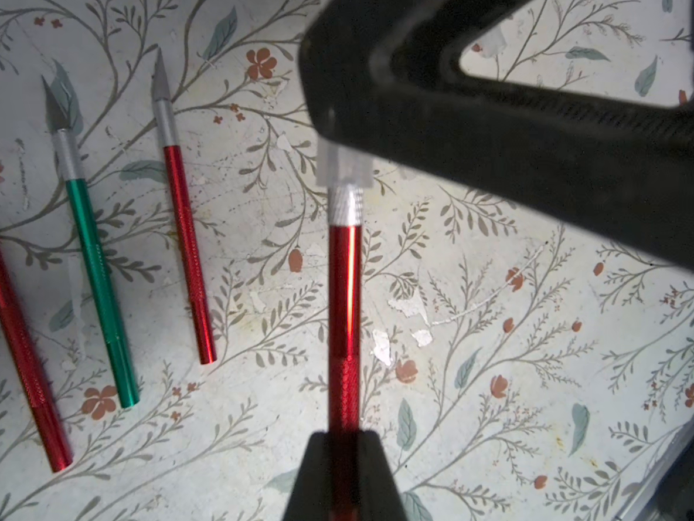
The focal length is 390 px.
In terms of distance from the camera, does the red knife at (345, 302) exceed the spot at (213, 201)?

no

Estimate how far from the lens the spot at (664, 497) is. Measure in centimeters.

Around 25.7 centimeters.

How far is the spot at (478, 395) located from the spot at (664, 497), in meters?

Close to 0.143 meters.

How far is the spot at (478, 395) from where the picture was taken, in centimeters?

I'd estimate 22.4 centimeters.

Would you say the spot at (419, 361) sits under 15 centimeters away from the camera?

no

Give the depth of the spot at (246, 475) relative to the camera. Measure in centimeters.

19.2 centimeters from the camera.

